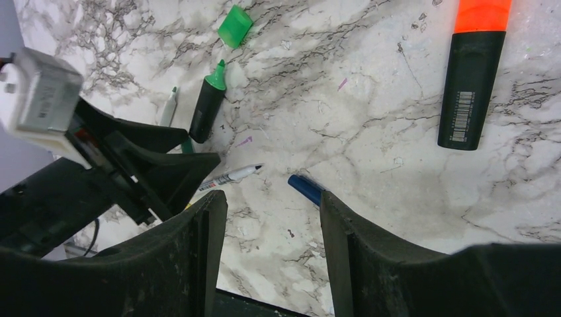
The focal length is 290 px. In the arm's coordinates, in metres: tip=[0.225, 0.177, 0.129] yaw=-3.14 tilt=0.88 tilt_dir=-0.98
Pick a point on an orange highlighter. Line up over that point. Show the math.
Orange highlighter: pixel (471, 79)
Going straight down, the gripper lands at: (353, 162)
Error right in the image ≈ 0.080 m
Error up in the image ≈ 0.063 m
Image right, in the arm's axes = (cos(yaw), sin(yaw)) = (cos(-3.14), sin(-3.14)) = (-1.000, -0.002)
Image up, in the arm's axes = (-sin(yaw), cos(yaw)) = (0.002, -1.000)
Move = error right · image right + error up · image up = 0.080 · (-1.000, -0.002) + 0.063 · (0.002, -1.000) = (-0.080, -0.063) m
Target = tip + move = (0.225, 0.177) + (-0.080, -0.063) = (0.145, 0.114) m
Length of the move = √((-0.080)² + (-0.063)²) = 0.102 m
Lined up already (within 0.02 m)? 0.102 ≥ 0.02, so no
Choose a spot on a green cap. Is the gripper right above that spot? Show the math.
Green cap: pixel (235, 26)
Going straight down, the gripper lands at: (353, 162)
Error right in the image ≈ -0.112 m
Error up in the image ≈ 0.122 m
Image right, in the arm's axes = (cos(yaw), sin(yaw)) = (cos(-3.14), sin(-3.14)) = (-1.000, -0.002)
Image up, in the arm's axes = (-sin(yaw), cos(yaw)) = (0.002, -1.000)
Move = error right · image right + error up · image up = -0.112 · (-1.000, -0.002) + 0.122 · (0.002, -1.000) = (0.112, -0.122) m
Target = tip + move = (0.225, 0.177) + (0.112, -0.122) = (0.337, 0.055) m
Length of the move = √(0.112² + (-0.122)²) = 0.166 m
Lined up (within 0.02 m)? 0.166 ≥ 0.02, so no
